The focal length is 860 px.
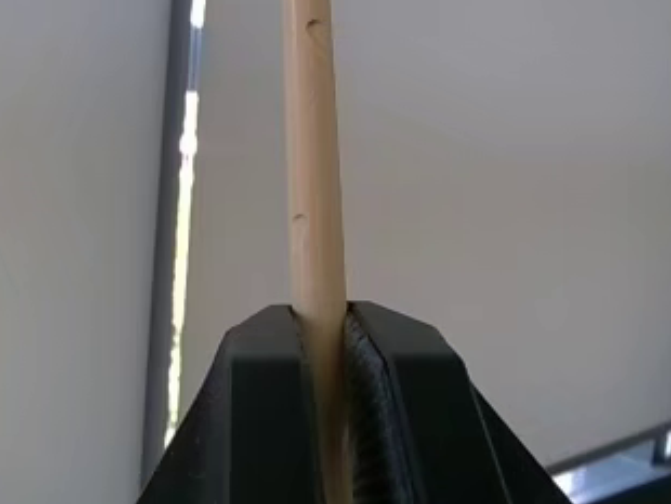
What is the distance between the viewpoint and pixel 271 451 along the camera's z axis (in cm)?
6.6

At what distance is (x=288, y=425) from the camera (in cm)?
6.9

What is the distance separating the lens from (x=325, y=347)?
3.69 inches

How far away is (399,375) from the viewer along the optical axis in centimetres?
7.6

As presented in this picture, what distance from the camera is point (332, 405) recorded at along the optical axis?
92mm

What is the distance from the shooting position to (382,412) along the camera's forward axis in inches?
2.93

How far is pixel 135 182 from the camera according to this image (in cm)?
84.9

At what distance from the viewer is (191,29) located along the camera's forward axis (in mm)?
867
